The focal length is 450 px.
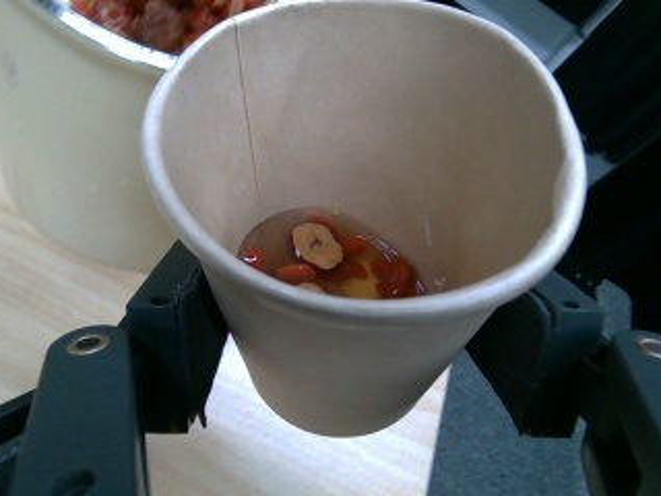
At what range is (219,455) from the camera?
0.186m

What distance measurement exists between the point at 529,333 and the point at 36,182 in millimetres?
179

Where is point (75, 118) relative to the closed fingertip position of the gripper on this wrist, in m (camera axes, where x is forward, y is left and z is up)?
(0.019, 0.080, 0.046)

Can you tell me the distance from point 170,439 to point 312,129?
5.73 inches

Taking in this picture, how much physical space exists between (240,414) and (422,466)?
0.094m

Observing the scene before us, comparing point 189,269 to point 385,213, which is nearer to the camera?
point 189,269

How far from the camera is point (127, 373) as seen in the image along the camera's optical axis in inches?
2.38

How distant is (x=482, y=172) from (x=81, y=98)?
10.9cm

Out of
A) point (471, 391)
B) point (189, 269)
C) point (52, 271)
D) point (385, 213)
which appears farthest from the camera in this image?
point (471, 391)

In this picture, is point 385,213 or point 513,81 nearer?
point 513,81

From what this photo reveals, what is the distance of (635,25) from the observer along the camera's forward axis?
1482 millimetres

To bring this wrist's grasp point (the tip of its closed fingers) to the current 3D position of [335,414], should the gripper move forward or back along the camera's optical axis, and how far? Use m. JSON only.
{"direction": "back", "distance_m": 0.025}

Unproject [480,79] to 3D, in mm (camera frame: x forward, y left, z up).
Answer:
(83, -27, 31)

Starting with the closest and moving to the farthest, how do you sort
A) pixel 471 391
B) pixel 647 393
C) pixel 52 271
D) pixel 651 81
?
pixel 647 393 < pixel 52 271 < pixel 471 391 < pixel 651 81

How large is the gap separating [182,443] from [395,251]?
4.83 inches

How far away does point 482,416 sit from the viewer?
100.1 cm

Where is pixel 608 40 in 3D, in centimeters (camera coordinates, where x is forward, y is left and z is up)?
(152.1, -91.5, 68.6)

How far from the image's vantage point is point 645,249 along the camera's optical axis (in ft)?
3.751

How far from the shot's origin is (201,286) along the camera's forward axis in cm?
7.9

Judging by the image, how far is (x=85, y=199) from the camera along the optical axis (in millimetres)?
166

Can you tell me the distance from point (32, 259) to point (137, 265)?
0.045 metres

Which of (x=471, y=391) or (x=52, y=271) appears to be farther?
(x=471, y=391)

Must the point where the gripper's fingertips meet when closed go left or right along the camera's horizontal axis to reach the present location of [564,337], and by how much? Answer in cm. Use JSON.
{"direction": "right", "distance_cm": 3.4}

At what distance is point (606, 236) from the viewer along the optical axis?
47.69 inches

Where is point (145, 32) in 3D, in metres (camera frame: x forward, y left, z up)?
(0.133, 0.056, 0.066)

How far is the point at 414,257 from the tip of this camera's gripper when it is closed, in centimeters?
2.6

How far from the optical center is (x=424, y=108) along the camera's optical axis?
9.4cm
